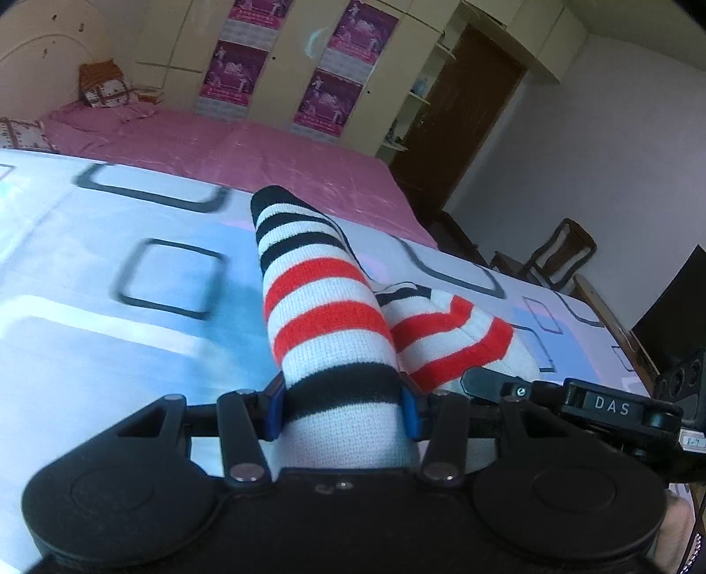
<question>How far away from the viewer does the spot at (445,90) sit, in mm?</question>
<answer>about 2507 mm</answer>
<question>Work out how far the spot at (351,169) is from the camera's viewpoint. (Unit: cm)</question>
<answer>about 159.5 cm</answer>
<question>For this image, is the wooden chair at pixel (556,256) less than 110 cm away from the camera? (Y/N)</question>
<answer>N</answer>
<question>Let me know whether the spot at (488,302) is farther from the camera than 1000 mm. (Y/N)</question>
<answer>N</answer>
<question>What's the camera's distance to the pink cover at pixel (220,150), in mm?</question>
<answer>about 1193 mm</answer>
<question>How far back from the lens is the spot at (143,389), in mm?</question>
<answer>about 206 mm</answer>
